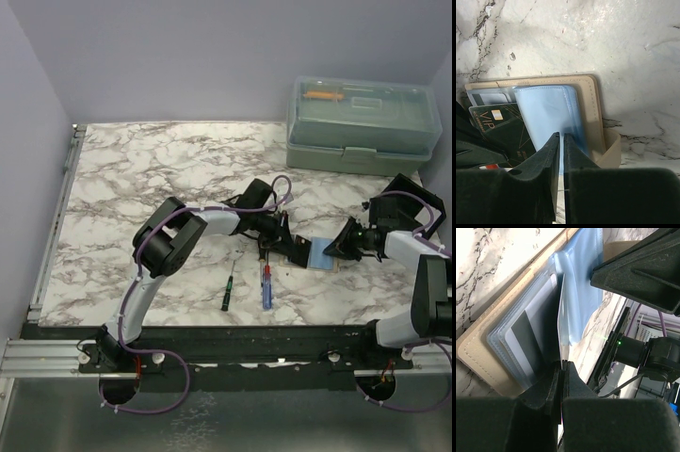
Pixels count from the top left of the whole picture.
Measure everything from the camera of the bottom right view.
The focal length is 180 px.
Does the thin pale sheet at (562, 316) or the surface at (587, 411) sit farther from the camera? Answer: The thin pale sheet at (562, 316)
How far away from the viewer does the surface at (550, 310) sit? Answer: 11.9 cm
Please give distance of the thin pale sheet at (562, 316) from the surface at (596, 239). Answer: 7.8 cm
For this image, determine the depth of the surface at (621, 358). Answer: 40.2 cm
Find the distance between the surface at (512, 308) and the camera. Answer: 9.1 cm
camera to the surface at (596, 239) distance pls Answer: 15.8 cm
